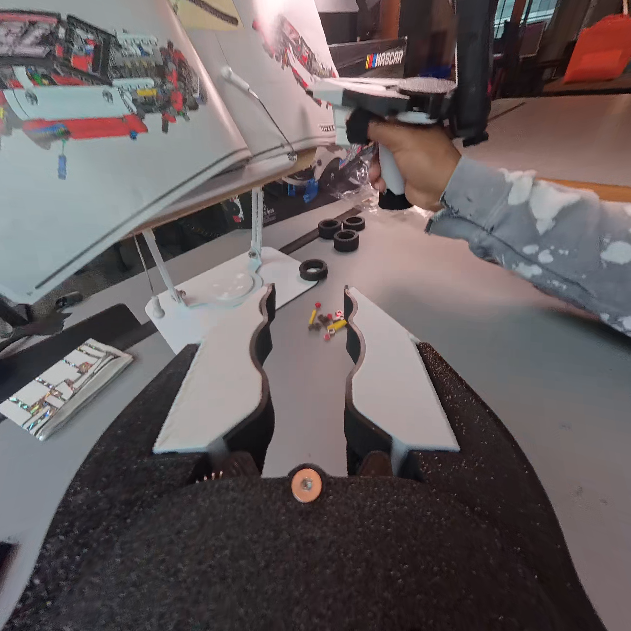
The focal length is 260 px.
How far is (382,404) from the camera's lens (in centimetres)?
7.2

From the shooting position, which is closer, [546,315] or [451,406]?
[451,406]

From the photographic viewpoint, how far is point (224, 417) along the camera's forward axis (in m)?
0.069

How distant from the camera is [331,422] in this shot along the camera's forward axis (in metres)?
0.237

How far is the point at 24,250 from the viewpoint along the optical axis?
0.184m

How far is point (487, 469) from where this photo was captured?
58 millimetres

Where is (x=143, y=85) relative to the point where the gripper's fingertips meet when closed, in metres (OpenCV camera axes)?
(-0.127, -0.154, 0.042)

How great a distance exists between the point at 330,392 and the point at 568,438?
0.192 meters

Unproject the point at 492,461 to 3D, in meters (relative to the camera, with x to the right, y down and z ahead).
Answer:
(0.040, 0.033, 0.060)

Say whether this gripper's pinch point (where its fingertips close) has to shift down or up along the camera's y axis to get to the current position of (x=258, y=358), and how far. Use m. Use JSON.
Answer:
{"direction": "down", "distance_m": 0.029}

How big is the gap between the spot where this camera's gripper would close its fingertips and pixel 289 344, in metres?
0.169

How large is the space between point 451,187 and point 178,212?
270 mm

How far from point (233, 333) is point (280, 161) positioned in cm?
25.9

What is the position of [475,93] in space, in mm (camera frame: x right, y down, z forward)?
(138, -191, 228)

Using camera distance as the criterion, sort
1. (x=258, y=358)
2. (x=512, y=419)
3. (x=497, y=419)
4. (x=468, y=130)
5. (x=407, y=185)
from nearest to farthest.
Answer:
(x=497, y=419)
(x=258, y=358)
(x=512, y=419)
(x=468, y=130)
(x=407, y=185)

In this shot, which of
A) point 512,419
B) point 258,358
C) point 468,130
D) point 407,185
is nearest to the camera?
point 258,358

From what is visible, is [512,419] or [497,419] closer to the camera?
[497,419]

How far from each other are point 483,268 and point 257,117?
13.71 inches

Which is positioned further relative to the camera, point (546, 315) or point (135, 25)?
point (546, 315)

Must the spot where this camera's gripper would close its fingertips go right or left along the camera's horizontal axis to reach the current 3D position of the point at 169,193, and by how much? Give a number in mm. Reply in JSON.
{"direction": "left", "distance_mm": 112}

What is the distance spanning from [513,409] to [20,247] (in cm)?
39.9

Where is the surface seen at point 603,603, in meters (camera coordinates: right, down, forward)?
(0.159, 0.159, 0.146)

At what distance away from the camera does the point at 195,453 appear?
61 millimetres

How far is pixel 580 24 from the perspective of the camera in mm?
3745

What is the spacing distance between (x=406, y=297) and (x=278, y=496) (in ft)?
1.086

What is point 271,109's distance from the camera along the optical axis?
0.280 meters

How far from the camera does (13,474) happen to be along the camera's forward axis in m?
0.230
